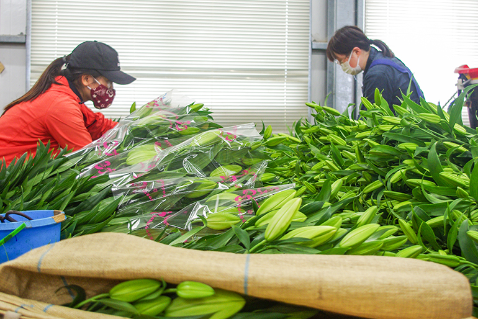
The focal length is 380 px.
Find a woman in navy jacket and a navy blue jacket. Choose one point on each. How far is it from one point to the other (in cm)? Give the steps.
Woman in navy jacket: at (372, 65), depth: about 180.8 cm
Navy blue jacket: at (386, 80), depth: about 171.3 cm
Gap in the image plane: about 9.6 cm
Depth gap = 180.8 - 171.3 = 9.5 cm
Total distance = sqrt(gap in the image plane^2 + depth gap^2) = sqrt(9.6^2 + 9.5^2) = 13.5 cm
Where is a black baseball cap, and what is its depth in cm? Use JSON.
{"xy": [99, 61], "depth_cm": 134.7}
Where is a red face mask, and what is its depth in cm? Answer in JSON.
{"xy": [102, 95], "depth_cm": 139.7}
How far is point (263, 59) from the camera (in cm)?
232.0
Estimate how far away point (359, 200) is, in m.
0.724
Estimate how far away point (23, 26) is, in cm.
211.7
